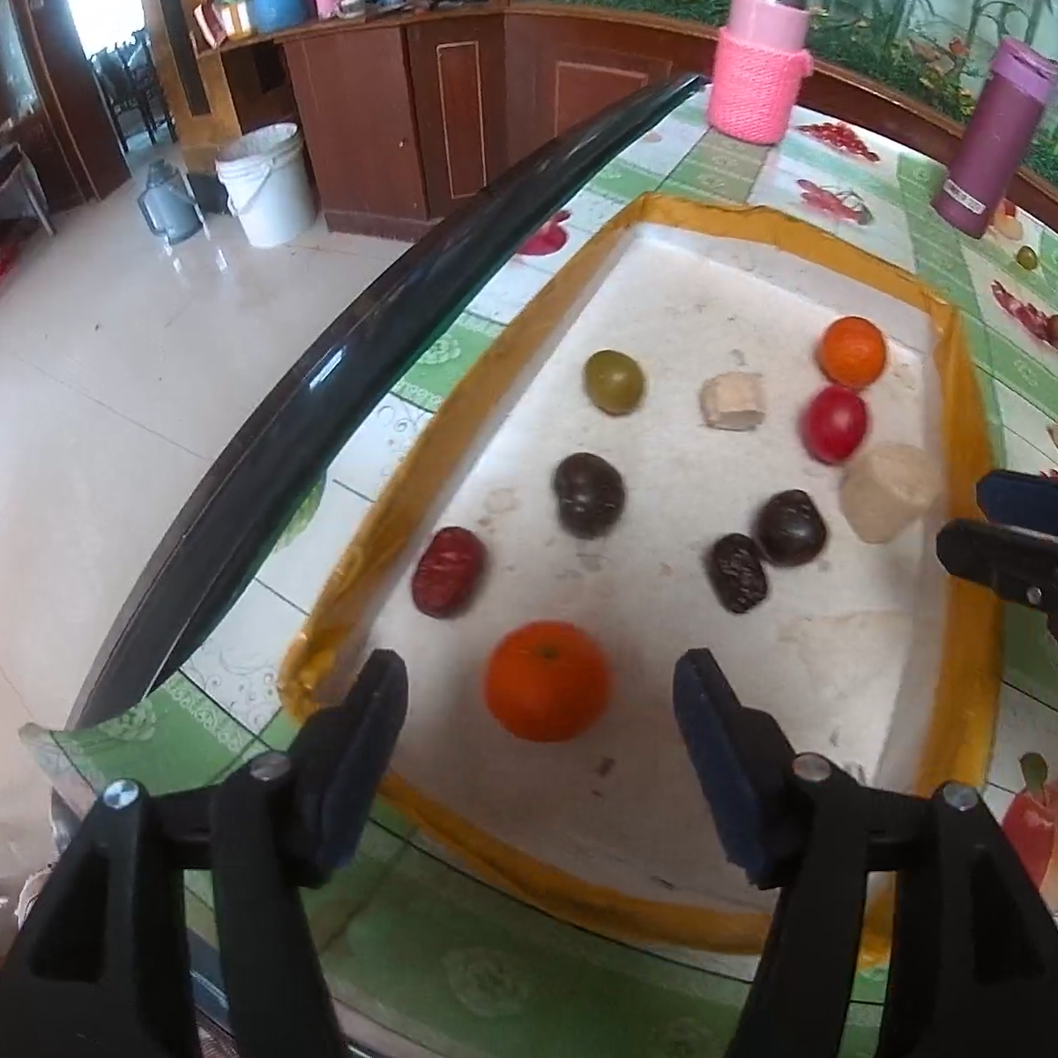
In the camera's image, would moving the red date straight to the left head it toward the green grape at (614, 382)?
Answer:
no
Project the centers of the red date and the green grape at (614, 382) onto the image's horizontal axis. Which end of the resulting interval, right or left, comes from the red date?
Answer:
left
